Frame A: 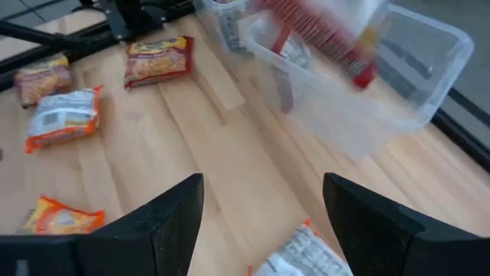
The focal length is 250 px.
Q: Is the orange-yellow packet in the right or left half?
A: left
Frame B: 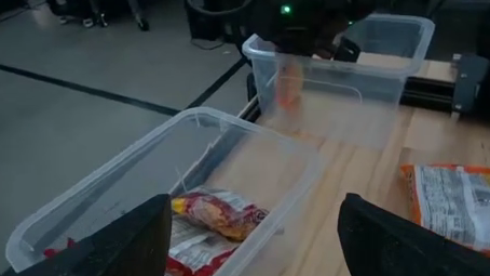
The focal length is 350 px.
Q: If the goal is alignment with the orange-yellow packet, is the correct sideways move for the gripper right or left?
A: right
